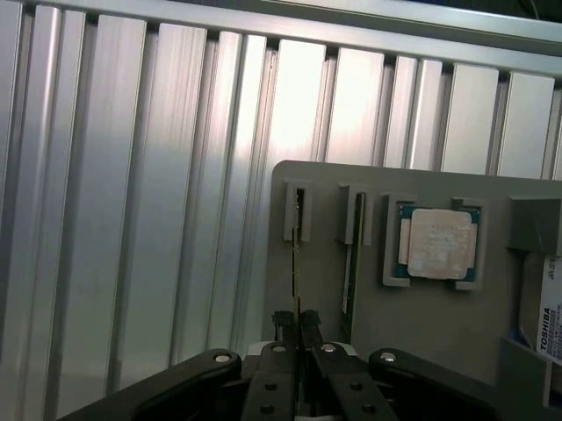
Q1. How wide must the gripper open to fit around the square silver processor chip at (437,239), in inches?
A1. 1.9 inches

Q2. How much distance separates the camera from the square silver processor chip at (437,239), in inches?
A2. 8.4 inches

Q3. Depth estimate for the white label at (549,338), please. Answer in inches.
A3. 7.8 inches

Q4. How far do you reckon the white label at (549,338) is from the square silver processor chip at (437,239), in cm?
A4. 8.3 centimetres

